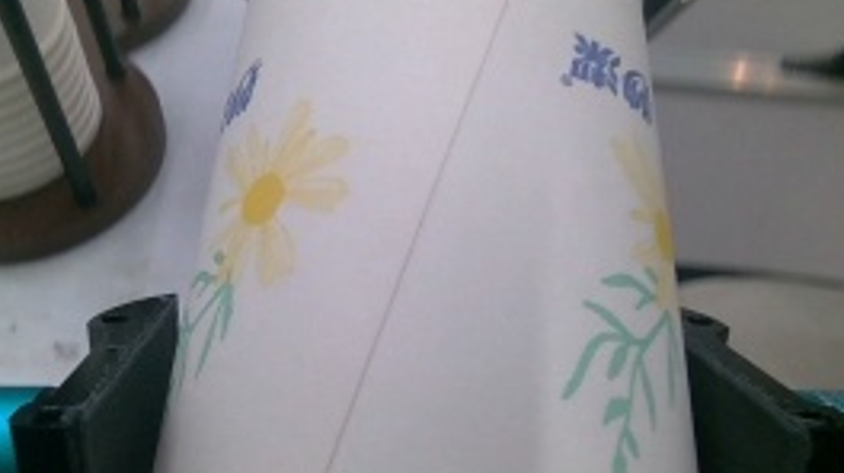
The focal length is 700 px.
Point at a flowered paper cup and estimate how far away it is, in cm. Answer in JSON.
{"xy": [426, 369], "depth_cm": 6.0}
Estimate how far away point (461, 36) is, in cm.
6.8
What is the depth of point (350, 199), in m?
0.065
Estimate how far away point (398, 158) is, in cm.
6.5
